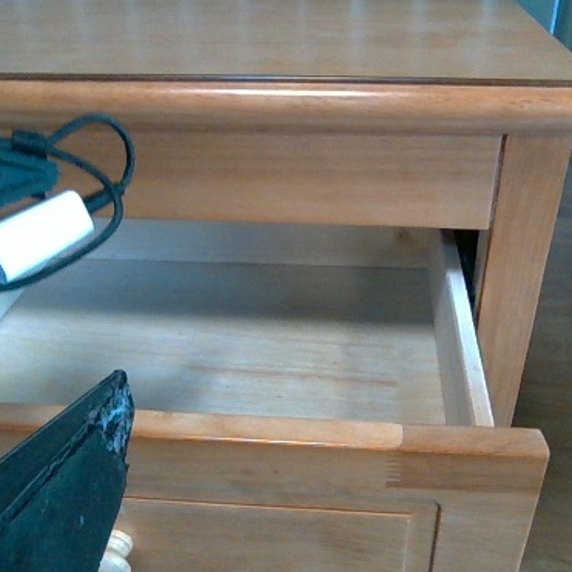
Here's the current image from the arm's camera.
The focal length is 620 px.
between the white charger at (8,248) and the pale round knob, the one closer to the fingertips is the white charger.
Looking at the image, the drawer at (319,457) is positioned relative to the white charger in this vertical direction: down.
Left/right direction to push the white charger to the drawer at (319,457): right.
